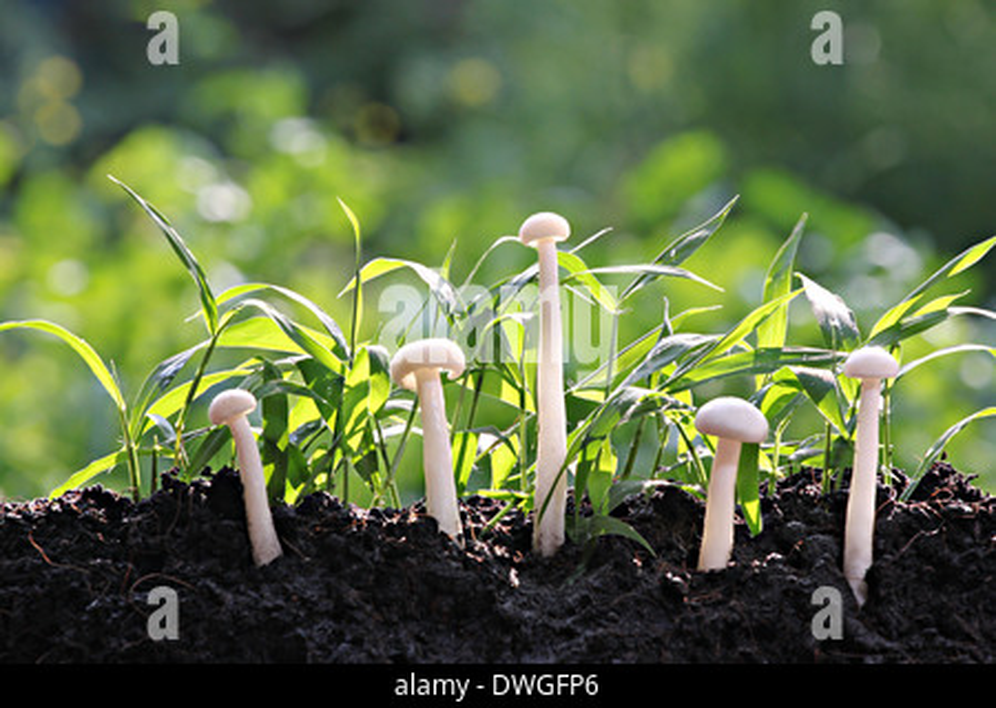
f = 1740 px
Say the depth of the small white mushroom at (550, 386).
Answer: About 0.489 m
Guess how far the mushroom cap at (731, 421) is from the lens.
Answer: About 0.453 m
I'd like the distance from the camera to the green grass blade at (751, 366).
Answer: About 0.488 m
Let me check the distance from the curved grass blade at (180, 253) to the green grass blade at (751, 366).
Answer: About 0.162 m
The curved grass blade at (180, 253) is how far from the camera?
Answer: About 0.479 m
